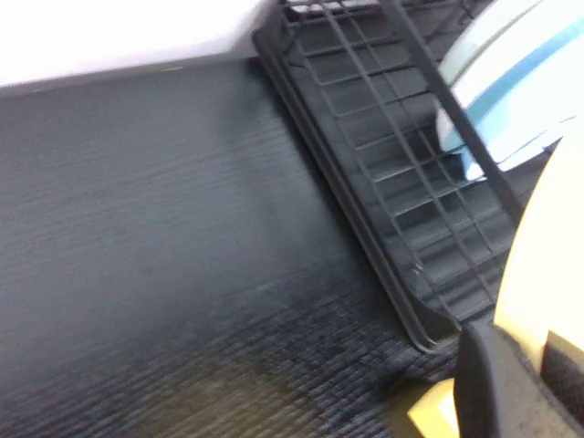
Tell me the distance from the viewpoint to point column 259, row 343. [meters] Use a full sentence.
In camera coordinates, point column 259, row 343 has a depth of 0.376 metres.
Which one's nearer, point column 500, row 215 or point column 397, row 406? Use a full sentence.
Between point column 500, row 215 and point column 397, row 406, the lens is nearest to point column 397, row 406.
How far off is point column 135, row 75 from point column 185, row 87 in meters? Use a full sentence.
The segment joining point column 185, row 87 and point column 135, row 75 has a length of 0.039 metres.
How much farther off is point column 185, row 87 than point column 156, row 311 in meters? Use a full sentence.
The additional distance from the camera to point column 185, row 87, beyond point column 156, row 311, is 0.083 metres.
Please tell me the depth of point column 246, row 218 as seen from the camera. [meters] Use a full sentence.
In this image, the depth of point column 246, row 218 is roughly 0.410 metres.
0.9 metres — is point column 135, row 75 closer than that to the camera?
Yes.
